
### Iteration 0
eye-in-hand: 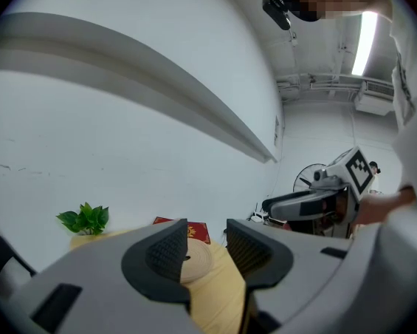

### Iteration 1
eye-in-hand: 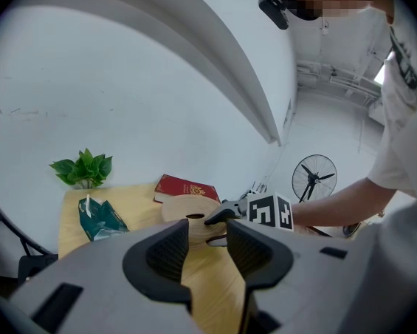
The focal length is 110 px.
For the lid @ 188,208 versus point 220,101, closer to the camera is the lid @ 188,208.
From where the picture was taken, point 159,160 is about 508 mm away.
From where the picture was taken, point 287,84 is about 1139 mm away.
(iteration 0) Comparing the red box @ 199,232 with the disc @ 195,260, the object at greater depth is the red box.
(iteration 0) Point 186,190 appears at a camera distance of 705 mm.
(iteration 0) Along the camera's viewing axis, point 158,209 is 564 mm out.
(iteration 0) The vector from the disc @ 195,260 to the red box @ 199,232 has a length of 196 mm.
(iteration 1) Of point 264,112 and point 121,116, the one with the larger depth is point 264,112.
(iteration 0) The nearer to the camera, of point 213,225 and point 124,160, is point 124,160.
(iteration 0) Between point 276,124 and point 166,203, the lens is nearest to point 166,203.
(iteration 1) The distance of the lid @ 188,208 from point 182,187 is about 177 mm.
